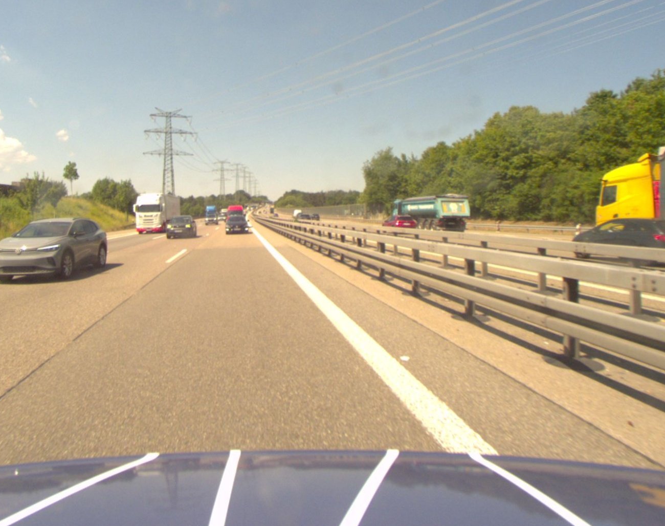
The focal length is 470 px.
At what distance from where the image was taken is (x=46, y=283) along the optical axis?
36.1 ft

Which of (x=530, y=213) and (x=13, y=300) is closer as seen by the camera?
(x=13, y=300)

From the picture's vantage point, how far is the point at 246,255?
18096mm

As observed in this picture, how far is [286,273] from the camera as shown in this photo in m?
13.3

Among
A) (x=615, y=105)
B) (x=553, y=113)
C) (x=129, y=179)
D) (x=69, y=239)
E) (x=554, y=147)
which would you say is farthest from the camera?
(x=553, y=113)

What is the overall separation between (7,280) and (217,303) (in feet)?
21.3

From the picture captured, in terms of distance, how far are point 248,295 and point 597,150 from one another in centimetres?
5302

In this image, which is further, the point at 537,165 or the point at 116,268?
the point at 537,165

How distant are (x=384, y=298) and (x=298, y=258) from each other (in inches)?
329

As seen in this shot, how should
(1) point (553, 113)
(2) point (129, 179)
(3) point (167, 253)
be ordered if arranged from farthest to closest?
(1) point (553, 113) > (2) point (129, 179) > (3) point (167, 253)

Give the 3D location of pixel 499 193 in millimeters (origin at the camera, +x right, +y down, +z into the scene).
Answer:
(18558, -8496, 59949)

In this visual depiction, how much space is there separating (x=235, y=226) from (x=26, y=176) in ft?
76.8

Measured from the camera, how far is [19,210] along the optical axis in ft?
137

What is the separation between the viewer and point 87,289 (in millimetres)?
10233

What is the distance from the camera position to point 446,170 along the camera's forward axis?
7469cm

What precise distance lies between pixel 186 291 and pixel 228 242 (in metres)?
16.3

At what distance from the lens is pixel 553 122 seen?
211 feet

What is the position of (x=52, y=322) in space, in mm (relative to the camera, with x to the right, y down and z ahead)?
(-4658, 1012, 7027)

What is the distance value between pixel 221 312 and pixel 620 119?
52682 mm

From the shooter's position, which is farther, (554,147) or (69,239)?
(554,147)

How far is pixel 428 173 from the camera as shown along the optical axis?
7621cm

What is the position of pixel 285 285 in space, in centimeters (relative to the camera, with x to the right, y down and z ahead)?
(-123, 52, 1109)

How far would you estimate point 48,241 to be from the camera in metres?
10.8
